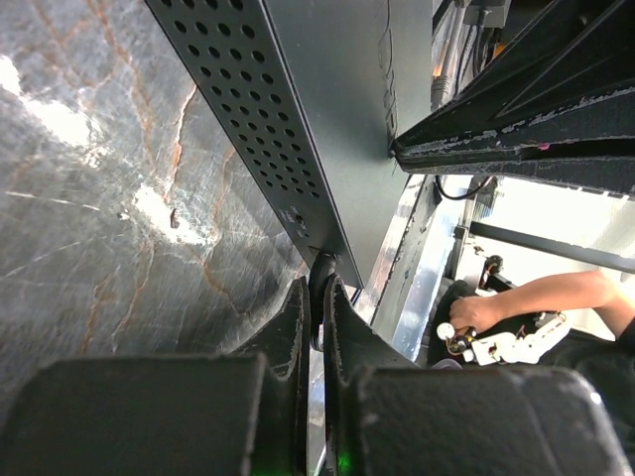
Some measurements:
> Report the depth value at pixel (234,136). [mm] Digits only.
98
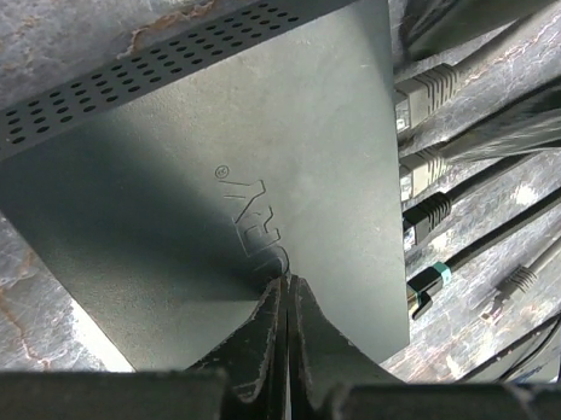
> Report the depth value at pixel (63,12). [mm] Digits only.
107
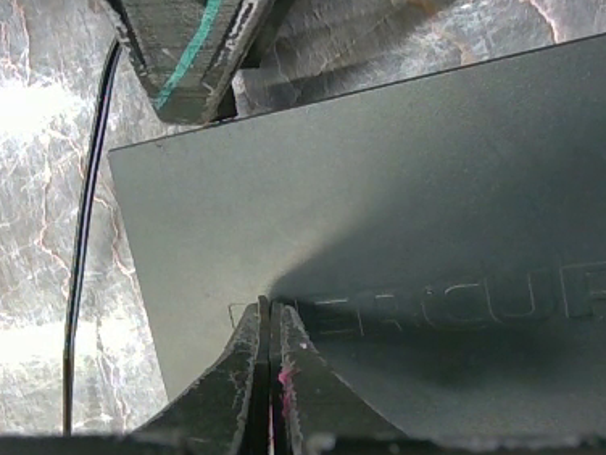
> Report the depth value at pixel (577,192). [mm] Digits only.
126
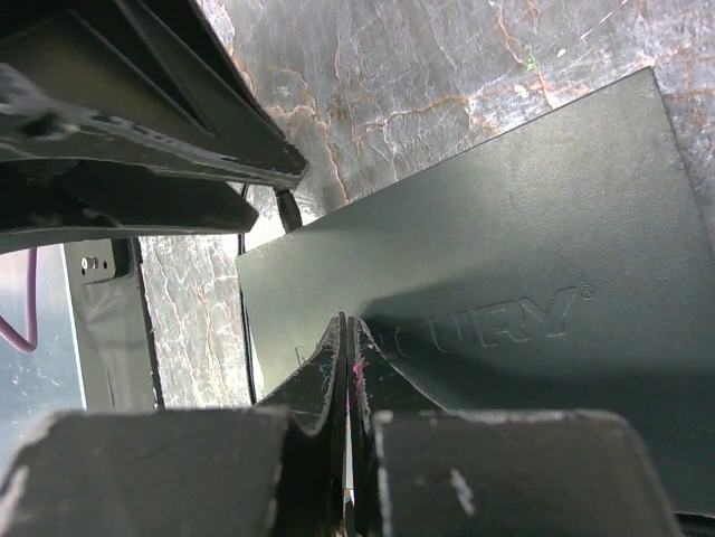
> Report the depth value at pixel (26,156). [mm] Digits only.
96
